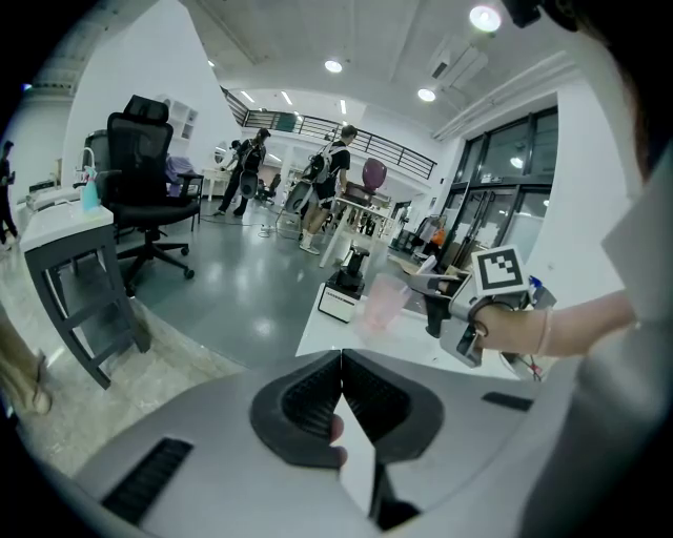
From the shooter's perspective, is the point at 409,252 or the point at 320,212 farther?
the point at 409,252

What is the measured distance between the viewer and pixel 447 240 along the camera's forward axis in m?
3.762

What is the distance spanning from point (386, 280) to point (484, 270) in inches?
7.06

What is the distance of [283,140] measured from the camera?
467.5cm

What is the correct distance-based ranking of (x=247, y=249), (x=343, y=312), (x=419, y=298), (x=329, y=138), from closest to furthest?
(x=343, y=312) → (x=247, y=249) → (x=419, y=298) → (x=329, y=138)

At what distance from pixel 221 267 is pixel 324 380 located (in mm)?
1386

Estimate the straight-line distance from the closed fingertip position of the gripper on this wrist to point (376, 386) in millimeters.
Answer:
41

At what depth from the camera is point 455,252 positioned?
338.1cm

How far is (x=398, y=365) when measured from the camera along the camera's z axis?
0.253 feet

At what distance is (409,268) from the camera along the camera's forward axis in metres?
3.166

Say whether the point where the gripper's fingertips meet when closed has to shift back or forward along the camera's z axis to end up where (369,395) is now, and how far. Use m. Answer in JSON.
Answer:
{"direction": "back", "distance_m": 0.036}

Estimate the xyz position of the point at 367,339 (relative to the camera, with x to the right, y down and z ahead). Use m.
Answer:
(0.055, 0.132, 0.279)

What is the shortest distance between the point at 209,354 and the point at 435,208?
574.9 cm

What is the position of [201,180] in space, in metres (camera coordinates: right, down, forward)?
(-1.570, -1.031, 1.334)

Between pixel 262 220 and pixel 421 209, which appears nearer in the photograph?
pixel 262 220

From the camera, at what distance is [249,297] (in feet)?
3.131

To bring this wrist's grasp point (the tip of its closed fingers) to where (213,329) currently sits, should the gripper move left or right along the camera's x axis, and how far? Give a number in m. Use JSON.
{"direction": "left", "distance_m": 0.630}

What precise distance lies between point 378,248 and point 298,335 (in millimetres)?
3707

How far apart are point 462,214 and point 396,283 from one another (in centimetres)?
467.4

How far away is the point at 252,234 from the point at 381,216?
65.28 inches

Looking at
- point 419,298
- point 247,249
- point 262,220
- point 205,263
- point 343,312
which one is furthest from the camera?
point 262,220

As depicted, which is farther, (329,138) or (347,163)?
(329,138)

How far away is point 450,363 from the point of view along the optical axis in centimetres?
28.9

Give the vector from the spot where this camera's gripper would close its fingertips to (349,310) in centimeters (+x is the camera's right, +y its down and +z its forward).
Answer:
(1.3, 2.1, 17.3)

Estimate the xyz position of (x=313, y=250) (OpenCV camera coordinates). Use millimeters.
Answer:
(-319, -251, 2046)

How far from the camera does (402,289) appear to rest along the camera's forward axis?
30.7 cm

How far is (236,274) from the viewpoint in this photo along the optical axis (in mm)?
1101
